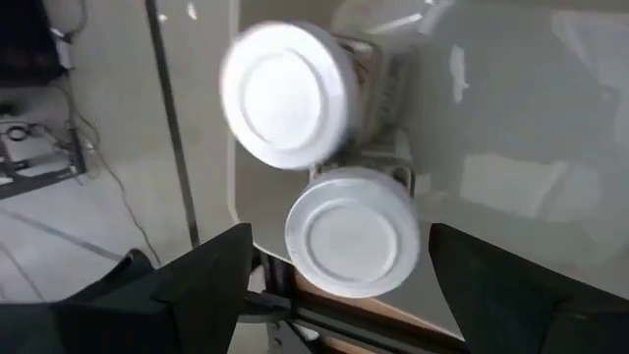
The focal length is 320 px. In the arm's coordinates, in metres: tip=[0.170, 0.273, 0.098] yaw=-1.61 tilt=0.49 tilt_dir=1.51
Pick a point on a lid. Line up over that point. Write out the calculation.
Lid: pixel (352, 229)
Spot straight below the gripper: (346, 235)
Error right in the image ≈ 0.008 m
Error up in the image ≈ 0.010 m
Image right, in the arm's axes = (cos(yaw), sin(yaw)) = (cos(-1.61), sin(-1.61)) = (-0.039, -0.999)
Image up, in the arm's axes = (-sin(yaw), cos(yaw)) = (0.999, -0.039)
Move = error right × image right + error up × image up = 0.008 × (-0.039, -0.999) + 0.010 × (0.999, -0.039) = (0.010, -0.008) m
Goal = tip + move = (0.170, 0.273) + (0.010, -0.008) = (0.180, 0.265) m
Length of the move = √(0.010² + (-0.008)²) = 0.013 m
Lined up before moving (within 0.02 m)? 0.013 < 0.02, so yes
